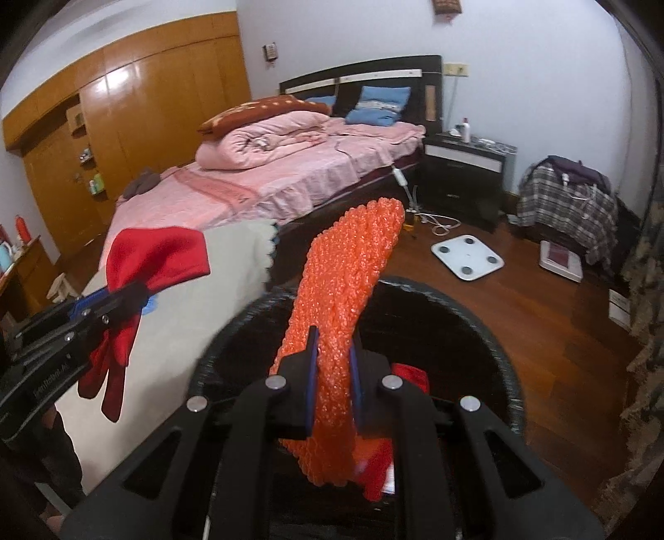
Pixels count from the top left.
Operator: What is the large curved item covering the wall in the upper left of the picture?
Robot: It is a brown wooden cabinet or panelling with a shelf opening.
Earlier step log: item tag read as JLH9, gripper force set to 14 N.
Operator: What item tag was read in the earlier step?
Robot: JLH9
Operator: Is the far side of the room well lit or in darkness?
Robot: Well lit
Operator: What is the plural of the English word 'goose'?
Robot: The plural of 'goose' is 'geese'.
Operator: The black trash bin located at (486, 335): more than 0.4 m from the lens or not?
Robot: no
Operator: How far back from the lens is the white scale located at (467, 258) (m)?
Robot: 1.078 m, roughly.
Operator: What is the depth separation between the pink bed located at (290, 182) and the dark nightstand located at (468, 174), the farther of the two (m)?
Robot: The gap is 0.153 m.
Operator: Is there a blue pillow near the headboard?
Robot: Yes, a blue pillow is resting near the headboard.
